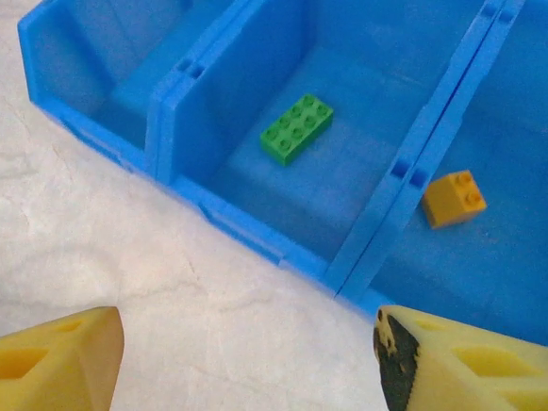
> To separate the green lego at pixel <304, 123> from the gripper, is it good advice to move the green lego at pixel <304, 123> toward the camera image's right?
yes
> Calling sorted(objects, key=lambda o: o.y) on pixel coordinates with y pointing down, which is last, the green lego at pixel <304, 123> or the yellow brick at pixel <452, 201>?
the yellow brick
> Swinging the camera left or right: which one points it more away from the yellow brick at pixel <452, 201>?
left
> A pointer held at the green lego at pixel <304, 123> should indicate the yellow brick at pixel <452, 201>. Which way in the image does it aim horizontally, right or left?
right
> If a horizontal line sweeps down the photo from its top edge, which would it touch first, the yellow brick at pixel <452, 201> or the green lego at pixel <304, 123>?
the green lego
